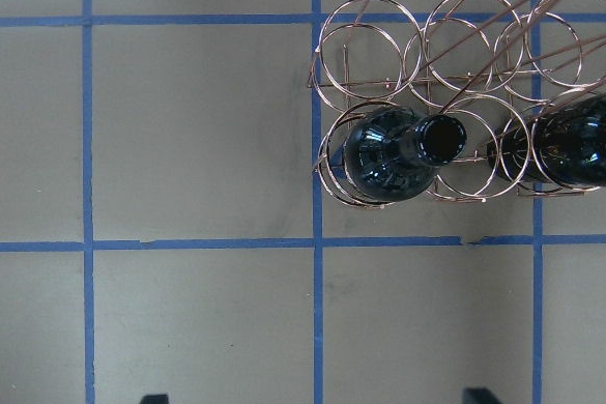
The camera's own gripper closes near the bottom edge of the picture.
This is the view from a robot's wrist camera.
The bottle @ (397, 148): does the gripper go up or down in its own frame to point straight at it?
Up
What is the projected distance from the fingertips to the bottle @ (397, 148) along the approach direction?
About 16.0 cm
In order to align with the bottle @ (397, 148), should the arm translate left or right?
Right
